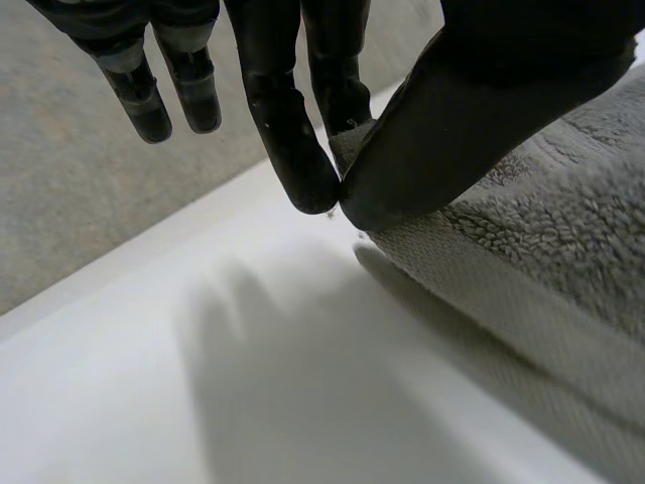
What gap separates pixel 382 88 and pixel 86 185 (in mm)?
428

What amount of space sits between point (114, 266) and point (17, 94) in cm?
20.7

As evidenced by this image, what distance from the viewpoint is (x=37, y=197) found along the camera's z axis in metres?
0.44

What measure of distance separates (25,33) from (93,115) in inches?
3.64

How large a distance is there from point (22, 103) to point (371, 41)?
0.45 metres

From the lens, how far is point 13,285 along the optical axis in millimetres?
451

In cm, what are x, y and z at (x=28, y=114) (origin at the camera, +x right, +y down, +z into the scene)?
(-31.5, -14.0, 41.9)

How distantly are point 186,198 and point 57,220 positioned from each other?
146 mm

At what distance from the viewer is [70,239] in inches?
18.29

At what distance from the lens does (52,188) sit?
1.460 feet

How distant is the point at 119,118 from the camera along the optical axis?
45.8cm

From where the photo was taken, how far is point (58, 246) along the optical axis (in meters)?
0.46

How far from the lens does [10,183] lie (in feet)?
1.40

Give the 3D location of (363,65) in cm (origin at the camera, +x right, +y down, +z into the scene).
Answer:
(5.8, -26.5, 57.8)

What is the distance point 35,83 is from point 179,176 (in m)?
0.17

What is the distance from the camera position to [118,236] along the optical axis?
1.595ft

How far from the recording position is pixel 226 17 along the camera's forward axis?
1.574 feet

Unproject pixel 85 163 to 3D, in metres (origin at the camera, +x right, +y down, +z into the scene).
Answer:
(-0.275, -0.094, 0.453)
